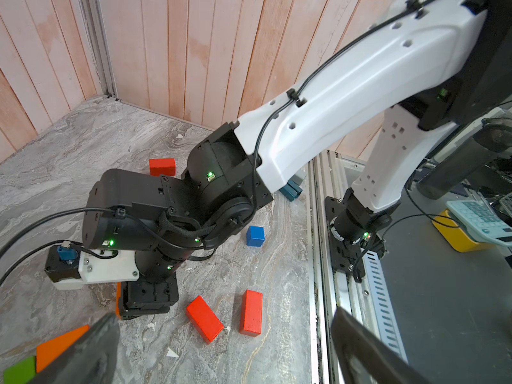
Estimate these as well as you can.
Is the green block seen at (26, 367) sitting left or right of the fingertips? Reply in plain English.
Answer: Aligning the TCP with the green block seen at (26, 367) requires a shift to the left.
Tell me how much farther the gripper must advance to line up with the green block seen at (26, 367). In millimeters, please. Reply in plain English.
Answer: Counting only the direction the gripper points, the green block seen at (26, 367) is ahead of the jaw tips by 84 millimeters.
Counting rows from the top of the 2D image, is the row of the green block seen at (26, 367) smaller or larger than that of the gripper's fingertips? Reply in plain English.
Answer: The row number is larger for the green block seen at (26, 367).
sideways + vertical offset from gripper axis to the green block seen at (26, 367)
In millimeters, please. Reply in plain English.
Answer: To line the gripper up with the green block seen at (26, 367) in its own frame, it should move 243 millimeters left and 206 millimeters down.
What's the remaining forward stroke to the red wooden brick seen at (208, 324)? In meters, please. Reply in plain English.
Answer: The along-axis distance from the fingertips to the red wooden brick seen at (208, 324) works out to 0.15 meters.
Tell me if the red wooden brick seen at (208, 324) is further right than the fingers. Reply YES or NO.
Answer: NO
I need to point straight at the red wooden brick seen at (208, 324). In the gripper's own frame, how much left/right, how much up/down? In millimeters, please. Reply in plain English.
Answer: The in-plane displacement from the gripper axis to the red wooden brick seen at (208, 324) amounts to 25 millimeters left and 222 millimeters down.
